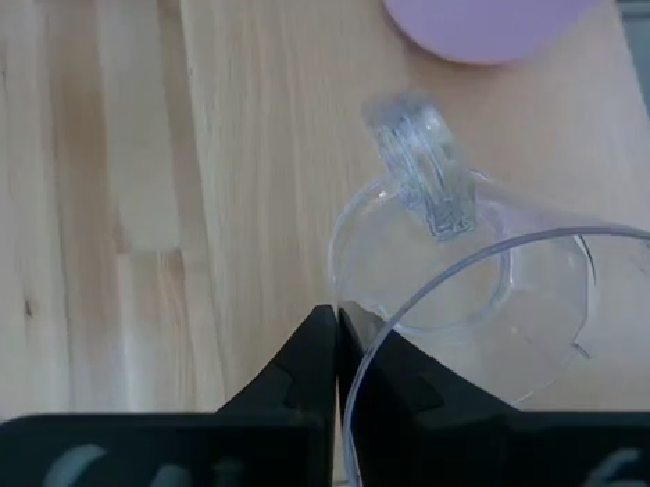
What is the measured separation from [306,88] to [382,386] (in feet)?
0.44

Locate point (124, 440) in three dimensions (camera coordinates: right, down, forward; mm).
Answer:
(-16, 16, 34)

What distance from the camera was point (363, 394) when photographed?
0.267 feet

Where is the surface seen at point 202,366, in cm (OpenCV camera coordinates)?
(-8.1, 8.1, 29.0)

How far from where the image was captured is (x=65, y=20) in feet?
1.02

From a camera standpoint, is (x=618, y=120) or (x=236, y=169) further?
(x=618, y=120)

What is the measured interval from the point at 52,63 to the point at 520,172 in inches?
12.25

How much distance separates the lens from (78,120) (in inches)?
11.83

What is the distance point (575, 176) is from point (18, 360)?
1.058ft

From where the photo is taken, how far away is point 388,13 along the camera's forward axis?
186 millimetres

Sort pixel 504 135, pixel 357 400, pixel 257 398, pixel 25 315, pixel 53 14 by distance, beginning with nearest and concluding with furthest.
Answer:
pixel 257 398 < pixel 357 400 < pixel 504 135 < pixel 25 315 < pixel 53 14

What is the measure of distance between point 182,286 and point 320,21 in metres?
0.19

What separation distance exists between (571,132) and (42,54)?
1.090ft

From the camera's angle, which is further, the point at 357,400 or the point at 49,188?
the point at 49,188

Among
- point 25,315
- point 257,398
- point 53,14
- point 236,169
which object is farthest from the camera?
point 53,14

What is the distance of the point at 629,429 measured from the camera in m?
0.04

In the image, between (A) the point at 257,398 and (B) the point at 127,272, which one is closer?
(A) the point at 257,398

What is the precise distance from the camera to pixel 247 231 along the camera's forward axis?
16.1cm

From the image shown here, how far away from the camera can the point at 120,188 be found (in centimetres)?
29.8

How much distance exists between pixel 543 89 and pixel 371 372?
16.7cm

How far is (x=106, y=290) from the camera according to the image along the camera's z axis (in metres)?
0.29

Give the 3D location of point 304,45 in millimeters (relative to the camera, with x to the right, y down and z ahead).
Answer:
(-8, -78, 177)

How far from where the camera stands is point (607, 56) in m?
0.20
